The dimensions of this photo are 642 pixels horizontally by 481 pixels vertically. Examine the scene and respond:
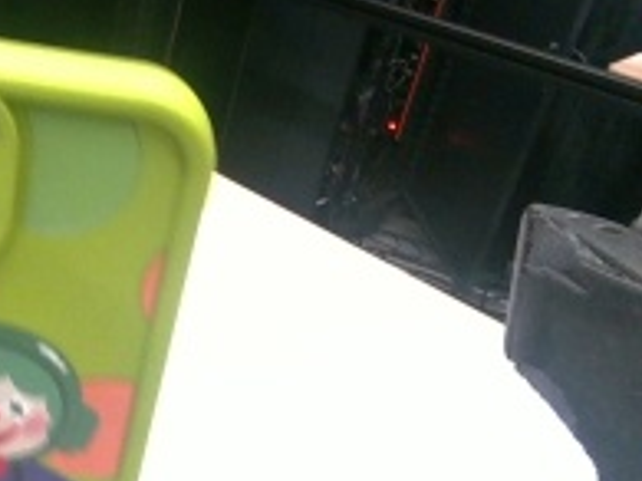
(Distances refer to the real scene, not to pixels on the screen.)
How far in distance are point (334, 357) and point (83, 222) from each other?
1.042ft

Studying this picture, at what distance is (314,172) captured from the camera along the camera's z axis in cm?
164.8

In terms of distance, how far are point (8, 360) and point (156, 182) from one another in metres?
0.05

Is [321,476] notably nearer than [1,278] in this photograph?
No

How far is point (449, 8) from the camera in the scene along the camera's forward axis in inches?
75.75

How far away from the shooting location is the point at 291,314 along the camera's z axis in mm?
457

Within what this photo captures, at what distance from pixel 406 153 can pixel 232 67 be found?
0.71 meters

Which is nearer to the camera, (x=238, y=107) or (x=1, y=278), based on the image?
(x=1, y=278)

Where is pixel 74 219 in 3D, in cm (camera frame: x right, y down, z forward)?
(-4.5, -0.4, 12.6)

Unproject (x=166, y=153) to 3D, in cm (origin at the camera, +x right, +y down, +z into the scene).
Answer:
(-2.7, -1.5, 12.2)

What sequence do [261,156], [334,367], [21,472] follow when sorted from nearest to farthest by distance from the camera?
[21,472], [334,367], [261,156]

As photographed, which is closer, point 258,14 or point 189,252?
point 189,252

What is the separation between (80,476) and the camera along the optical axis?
155 mm

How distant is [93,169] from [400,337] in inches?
14.49

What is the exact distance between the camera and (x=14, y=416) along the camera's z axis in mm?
144

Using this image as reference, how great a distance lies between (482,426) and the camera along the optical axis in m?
0.42

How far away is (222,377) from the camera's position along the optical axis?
1.261ft

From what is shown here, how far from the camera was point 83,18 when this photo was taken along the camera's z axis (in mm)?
1350

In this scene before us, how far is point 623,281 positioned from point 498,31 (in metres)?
1.75

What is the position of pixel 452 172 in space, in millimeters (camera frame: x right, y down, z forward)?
(323, -173, 1902)

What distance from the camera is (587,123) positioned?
1.71m

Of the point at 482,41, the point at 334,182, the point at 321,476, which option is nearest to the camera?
the point at 321,476

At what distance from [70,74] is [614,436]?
0.09 m
